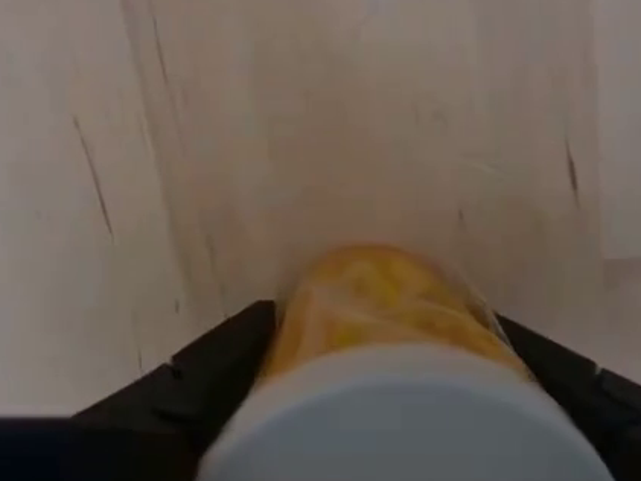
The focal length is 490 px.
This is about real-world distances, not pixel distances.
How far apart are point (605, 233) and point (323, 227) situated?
0.194 ft

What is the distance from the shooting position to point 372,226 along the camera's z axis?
10.3 cm

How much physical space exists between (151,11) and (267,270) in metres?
0.056

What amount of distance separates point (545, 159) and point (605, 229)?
20mm

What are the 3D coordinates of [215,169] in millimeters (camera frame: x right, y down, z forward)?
(-22, -15, 102)

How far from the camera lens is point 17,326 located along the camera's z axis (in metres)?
0.112

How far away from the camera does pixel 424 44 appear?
9.5 cm

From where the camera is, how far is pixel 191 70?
3.88 inches

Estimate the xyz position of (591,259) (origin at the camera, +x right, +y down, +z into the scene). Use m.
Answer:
(0.057, 0.004, 0.103)

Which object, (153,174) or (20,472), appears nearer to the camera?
(20,472)

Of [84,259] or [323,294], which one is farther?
[84,259]

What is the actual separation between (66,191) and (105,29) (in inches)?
1.33

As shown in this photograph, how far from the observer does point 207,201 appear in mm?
104

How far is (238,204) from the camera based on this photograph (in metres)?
0.104

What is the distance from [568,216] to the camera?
0.331 ft

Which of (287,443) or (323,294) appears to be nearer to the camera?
(287,443)

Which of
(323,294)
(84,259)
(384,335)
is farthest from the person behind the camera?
(84,259)

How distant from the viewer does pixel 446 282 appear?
4.04 inches

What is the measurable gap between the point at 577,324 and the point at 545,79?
0.172ft

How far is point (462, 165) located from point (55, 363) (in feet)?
0.329

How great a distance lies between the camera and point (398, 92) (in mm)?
97

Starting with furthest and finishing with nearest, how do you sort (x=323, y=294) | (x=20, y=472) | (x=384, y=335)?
(x=323, y=294) > (x=384, y=335) > (x=20, y=472)

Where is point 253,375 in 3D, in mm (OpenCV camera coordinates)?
(-11, 23, 84)
